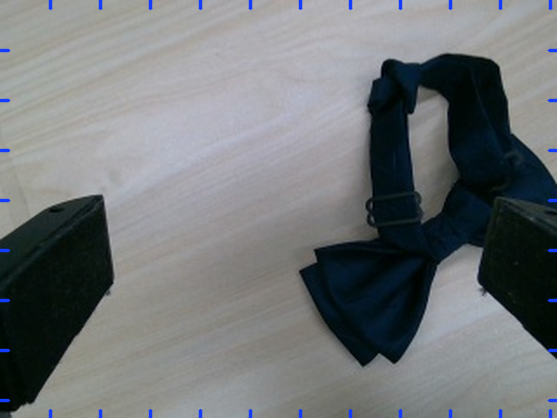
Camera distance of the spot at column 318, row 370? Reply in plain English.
Depth: 16.7 centimetres.
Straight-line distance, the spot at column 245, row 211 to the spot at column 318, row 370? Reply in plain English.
Straight line: 7.8 centimetres.
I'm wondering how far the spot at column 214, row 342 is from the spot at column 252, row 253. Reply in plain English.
It comes to 4.4 centimetres.
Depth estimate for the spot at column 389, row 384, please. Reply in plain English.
The depth is 16.5 centimetres.
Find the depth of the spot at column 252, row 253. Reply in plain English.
It's 17.7 centimetres away.
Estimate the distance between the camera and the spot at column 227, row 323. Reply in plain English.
17.3 centimetres, roughly.
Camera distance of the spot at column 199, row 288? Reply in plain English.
The camera is 17.6 centimetres from the spot at column 199, row 288.
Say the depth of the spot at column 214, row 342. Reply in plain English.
About 17.1 centimetres from the camera.
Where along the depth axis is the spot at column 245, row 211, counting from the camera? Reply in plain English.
Maybe 18.0 centimetres.
